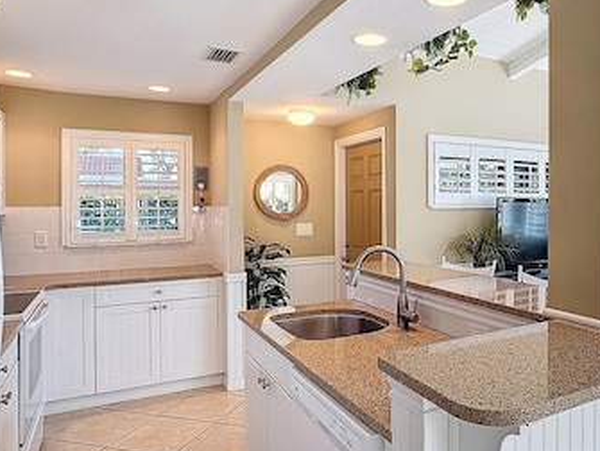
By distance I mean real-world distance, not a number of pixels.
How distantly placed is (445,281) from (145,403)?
8.75ft

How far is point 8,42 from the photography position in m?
3.02

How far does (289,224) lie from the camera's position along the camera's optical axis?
5045mm

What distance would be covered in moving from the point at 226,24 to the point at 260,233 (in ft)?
8.58

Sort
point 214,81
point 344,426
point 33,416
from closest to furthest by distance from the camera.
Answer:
point 344,426 < point 33,416 < point 214,81

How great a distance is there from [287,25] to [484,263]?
9.93ft

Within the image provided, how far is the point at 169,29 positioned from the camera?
269 centimetres

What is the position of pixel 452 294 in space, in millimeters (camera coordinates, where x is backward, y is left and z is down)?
(-1912, -623, 277)

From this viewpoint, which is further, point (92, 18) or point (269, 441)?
point (92, 18)

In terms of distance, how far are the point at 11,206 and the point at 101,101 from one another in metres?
1.03

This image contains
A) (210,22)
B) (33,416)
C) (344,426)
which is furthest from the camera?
(33,416)

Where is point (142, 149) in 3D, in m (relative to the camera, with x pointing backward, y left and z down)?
(-4.40, 1.24, -0.64)

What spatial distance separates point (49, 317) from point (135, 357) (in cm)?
63

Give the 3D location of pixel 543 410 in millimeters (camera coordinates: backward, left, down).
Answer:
(-817, -435, 329)

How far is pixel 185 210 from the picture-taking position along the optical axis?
455 cm

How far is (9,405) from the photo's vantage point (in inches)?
97.9

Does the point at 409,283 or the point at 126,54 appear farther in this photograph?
the point at 126,54

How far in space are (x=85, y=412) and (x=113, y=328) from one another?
60 centimetres

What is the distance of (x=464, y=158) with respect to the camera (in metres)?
4.56

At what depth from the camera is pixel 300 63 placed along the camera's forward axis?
9.21 feet

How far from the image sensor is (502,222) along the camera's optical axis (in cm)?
445

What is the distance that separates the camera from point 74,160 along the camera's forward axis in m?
4.24

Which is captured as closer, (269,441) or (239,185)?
(269,441)
